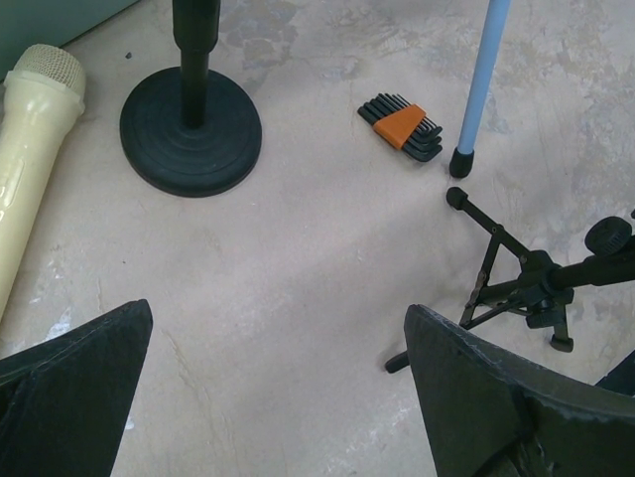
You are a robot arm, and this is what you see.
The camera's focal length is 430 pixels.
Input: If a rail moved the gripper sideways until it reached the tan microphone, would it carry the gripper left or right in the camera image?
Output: left
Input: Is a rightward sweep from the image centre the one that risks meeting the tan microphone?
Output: no
